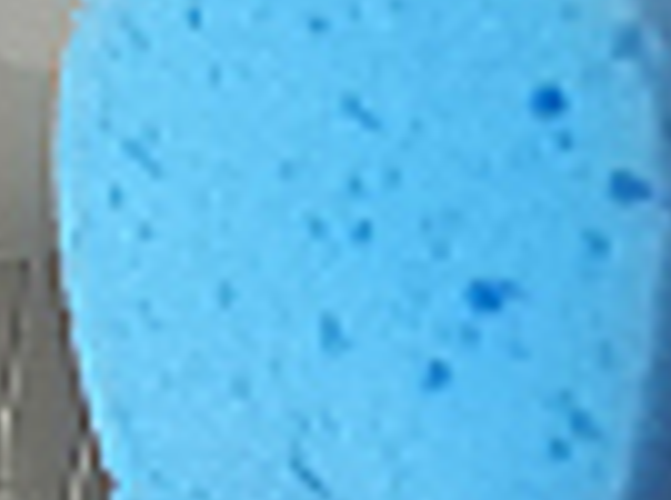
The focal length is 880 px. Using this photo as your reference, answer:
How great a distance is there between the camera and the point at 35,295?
0.737m

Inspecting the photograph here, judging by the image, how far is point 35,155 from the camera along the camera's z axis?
466 mm

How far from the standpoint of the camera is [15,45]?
43.3cm

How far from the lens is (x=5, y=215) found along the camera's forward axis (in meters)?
0.482
